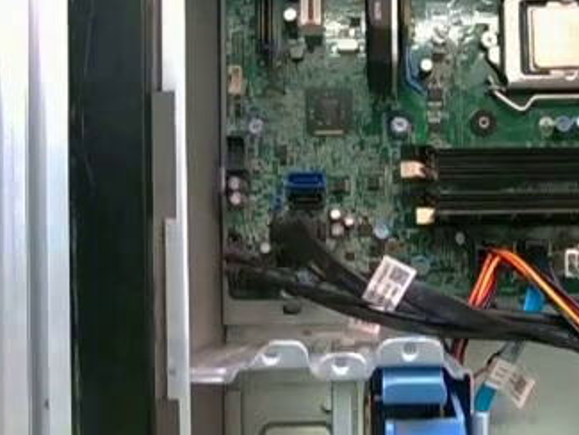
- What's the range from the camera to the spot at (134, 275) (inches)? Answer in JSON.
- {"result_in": 6.8}
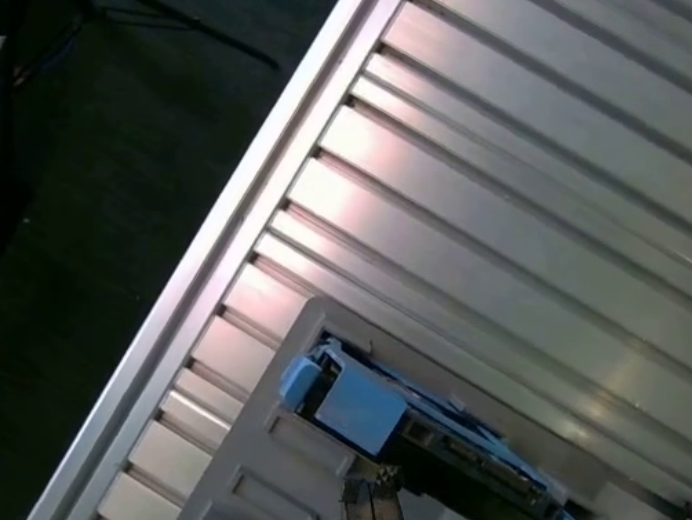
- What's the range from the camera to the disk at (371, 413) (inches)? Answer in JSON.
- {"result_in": 7.5}
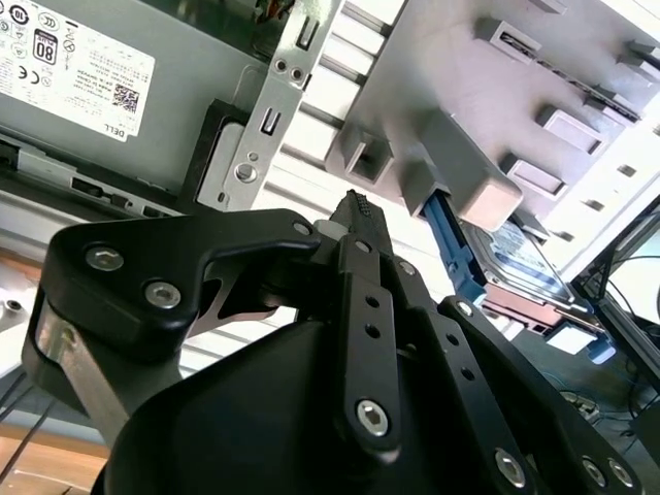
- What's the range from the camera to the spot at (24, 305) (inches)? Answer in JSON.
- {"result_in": 16.2}
